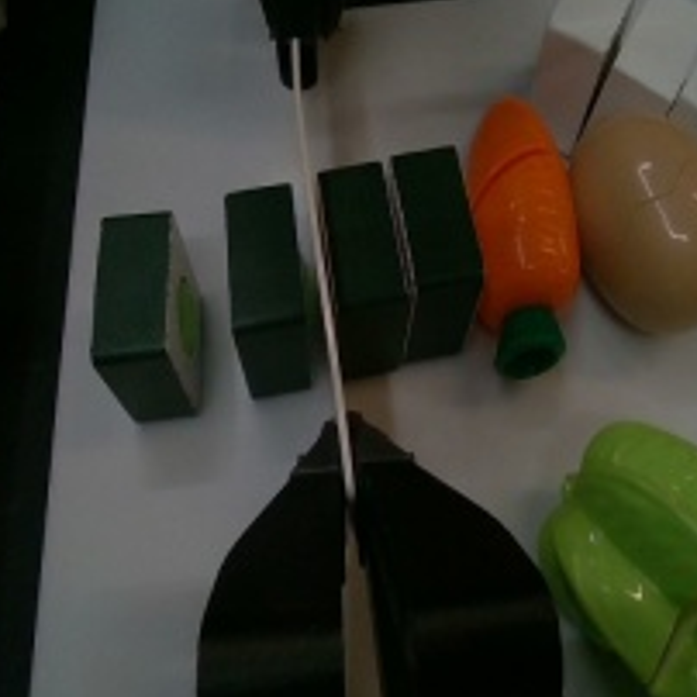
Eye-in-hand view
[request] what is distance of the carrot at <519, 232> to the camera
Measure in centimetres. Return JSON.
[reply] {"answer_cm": 18.6}
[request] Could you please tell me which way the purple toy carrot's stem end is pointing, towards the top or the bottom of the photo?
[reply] The toy carrot is actually orange, and its stem end points towards the bottom of the photo.
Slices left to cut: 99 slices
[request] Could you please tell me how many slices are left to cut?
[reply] 99 slices
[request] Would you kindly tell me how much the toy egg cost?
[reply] Sorry, I can't tell its price from a photo.
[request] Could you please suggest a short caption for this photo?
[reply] Gripper over toy food pieces on a white surface
